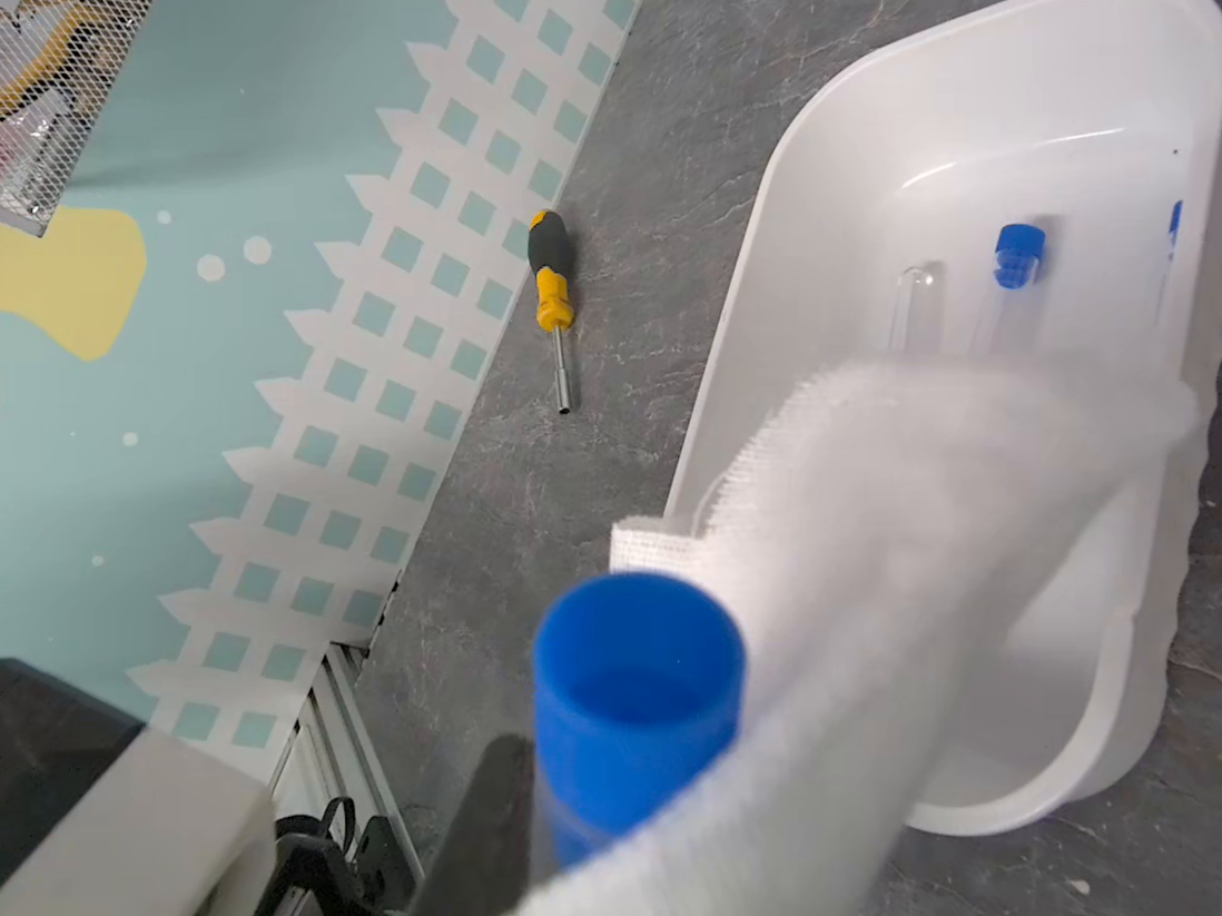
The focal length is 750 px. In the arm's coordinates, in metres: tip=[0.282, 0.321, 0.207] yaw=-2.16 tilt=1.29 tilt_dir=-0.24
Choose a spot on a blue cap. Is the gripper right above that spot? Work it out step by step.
Blue cap: at (1018, 247)
Spot straight below the gripper: (1181, 904)
Gap right in the image: about 0.033 m, ignoring height (the point only appears left of the landing spot because of the viewpoint)
Gap up in the image: about 0.189 m
Image right, in the arm's axes = (cos(yaw), sin(yaw)) = (cos(-2.16), sin(-2.16)) = (-0.556, -0.831)
Image up, in the arm's axes = (-sin(yaw), cos(yaw)) = (0.831, -0.556)
Move = gap right * image right + gap up * image up = 0.033 * (-0.556, -0.831) + 0.189 * (0.831, -0.556) = (0.139, -0.133) m
Goal = tip + move = (0.282, 0.321) + (0.139, -0.133) = (0.421, 0.188) m
Distance to move = sqrt(0.139^2 + (-0.133)^2) = 0.192 m
Lined up (within 0.02 m)? 0.192 >= 0.02, so no
